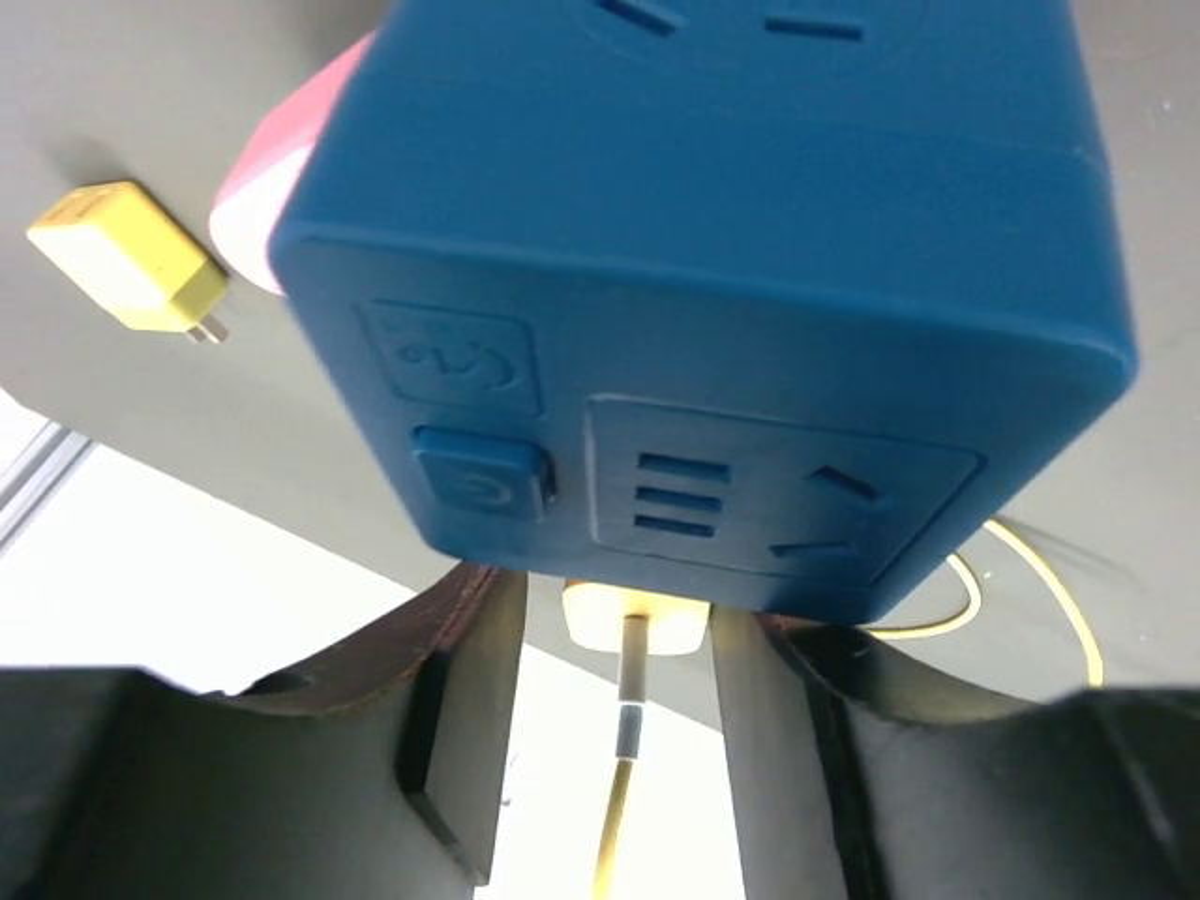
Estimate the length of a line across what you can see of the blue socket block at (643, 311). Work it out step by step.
Real size ≈ 5.7 cm
Endpoints: (295, 311), (1127, 311)
Size in pixels = 1127 − 295 = 832 px
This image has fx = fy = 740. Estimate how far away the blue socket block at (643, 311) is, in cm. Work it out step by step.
Distance = focal length × real size / size in pixels = 740 × 5.7 / 832 = 5.1 cm
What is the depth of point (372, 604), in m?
0.639
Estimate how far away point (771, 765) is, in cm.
8.7
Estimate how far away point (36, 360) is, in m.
0.456
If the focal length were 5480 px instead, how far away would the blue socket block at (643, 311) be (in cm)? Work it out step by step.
Distance = focal length × real size / size in pixels = 5480 × 5.7 / 832 = 37.5 cm
